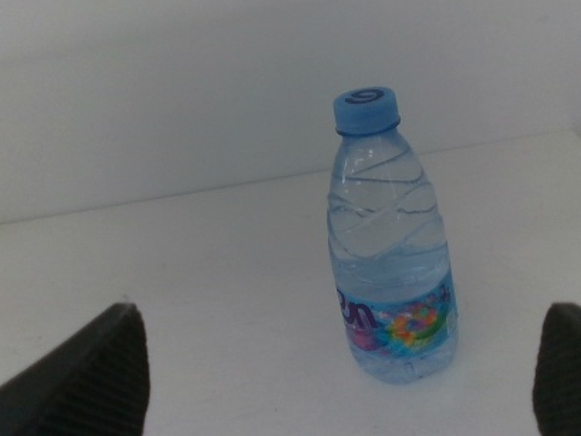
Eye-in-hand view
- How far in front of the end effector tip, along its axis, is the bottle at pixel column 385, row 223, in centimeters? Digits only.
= 20.0
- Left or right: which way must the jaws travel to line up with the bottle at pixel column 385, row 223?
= right
